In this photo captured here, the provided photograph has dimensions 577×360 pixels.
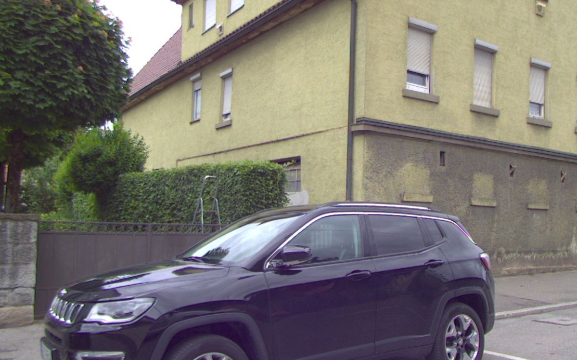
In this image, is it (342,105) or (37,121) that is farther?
(342,105)

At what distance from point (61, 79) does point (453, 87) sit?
7.96 m

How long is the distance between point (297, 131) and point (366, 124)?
2.11 m

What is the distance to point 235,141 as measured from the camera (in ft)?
45.6

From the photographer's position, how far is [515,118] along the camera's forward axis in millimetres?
12675

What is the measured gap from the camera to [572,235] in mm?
13918

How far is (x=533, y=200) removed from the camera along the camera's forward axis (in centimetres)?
1288

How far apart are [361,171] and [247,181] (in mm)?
2300

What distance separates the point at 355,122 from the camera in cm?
969

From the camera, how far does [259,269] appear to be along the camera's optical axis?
369 cm

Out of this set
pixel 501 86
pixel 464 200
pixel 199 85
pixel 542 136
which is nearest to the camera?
pixel 464 200

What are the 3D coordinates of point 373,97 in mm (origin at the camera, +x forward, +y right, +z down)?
(10013, 1651, -1526)

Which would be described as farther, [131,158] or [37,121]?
[131,158]

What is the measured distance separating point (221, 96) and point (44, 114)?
797 centimetres

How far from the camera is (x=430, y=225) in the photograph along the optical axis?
507cm

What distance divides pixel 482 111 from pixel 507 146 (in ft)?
3.61

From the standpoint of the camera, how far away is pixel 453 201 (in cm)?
1131

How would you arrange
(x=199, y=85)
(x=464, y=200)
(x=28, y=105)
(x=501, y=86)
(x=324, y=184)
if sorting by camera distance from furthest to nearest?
(x=199, y=85), (x=501, y=86), (x=464, y=200), (x=324, y=184), (x=28, y=105)

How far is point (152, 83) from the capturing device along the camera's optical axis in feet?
63.2

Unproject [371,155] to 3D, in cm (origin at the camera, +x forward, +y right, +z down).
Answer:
(993, 160, -46)

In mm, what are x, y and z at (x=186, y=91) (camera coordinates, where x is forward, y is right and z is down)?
(17198, -3425, -2821)

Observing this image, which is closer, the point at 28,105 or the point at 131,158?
the point at 28,105

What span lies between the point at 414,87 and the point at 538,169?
15.3ft
